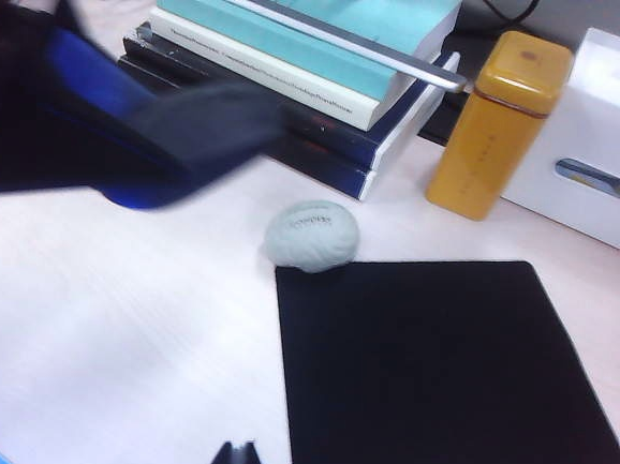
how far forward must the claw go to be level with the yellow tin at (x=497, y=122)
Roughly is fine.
About 32 cm along the axis.

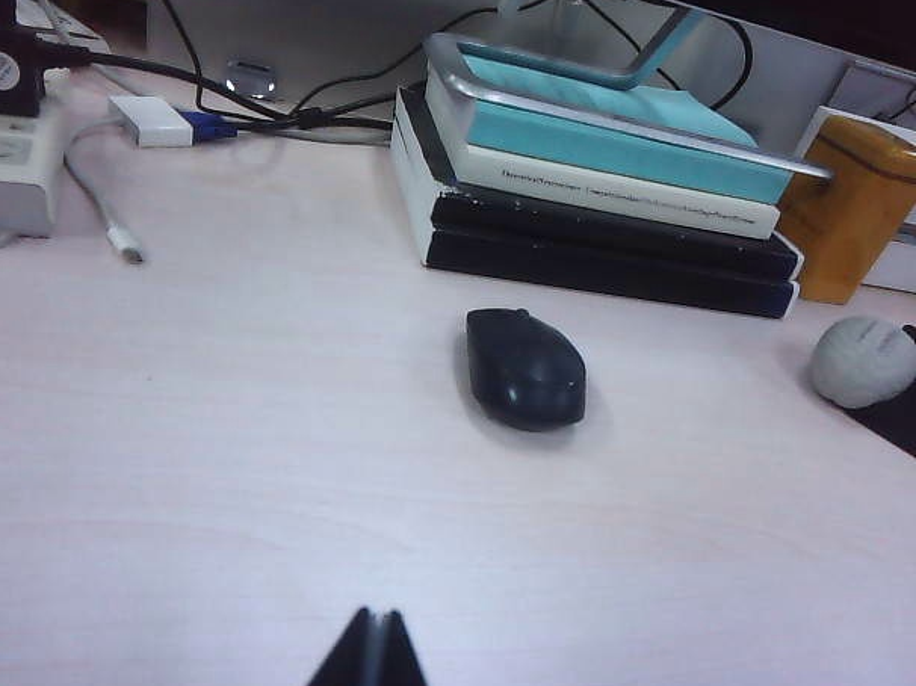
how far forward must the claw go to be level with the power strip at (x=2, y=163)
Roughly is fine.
About 29 cm along the axis.

